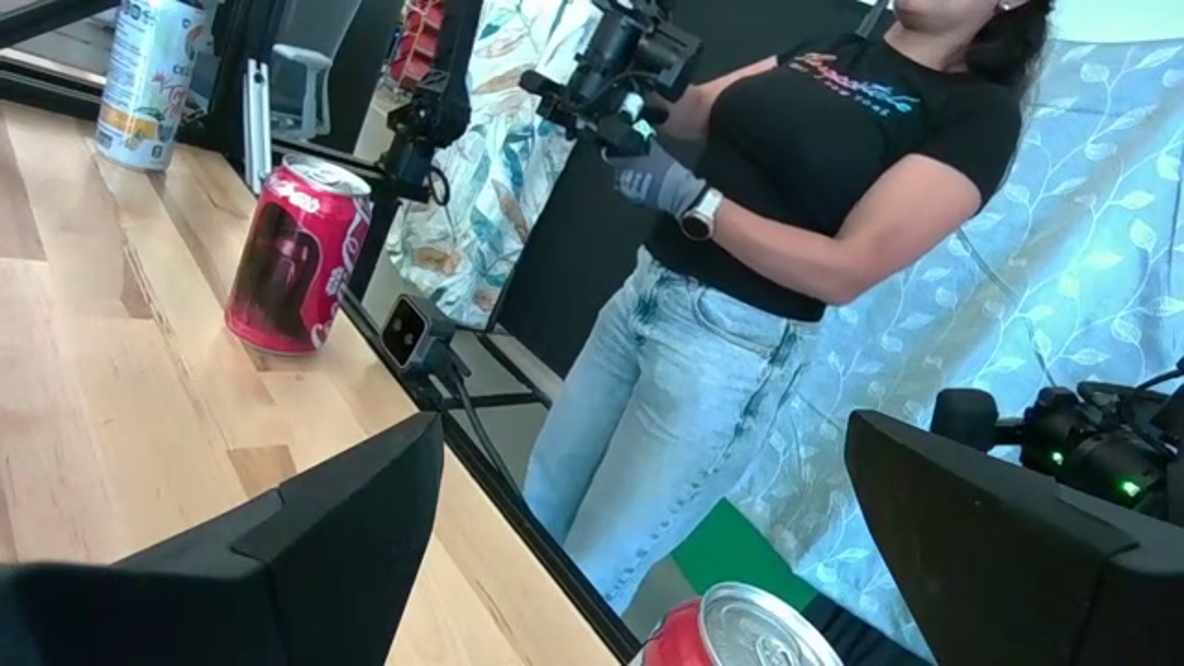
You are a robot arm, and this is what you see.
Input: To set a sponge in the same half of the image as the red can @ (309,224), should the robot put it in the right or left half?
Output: Left
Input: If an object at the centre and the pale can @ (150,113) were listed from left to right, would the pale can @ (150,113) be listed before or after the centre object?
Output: Before
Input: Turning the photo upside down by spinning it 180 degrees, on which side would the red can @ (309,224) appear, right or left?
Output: Right
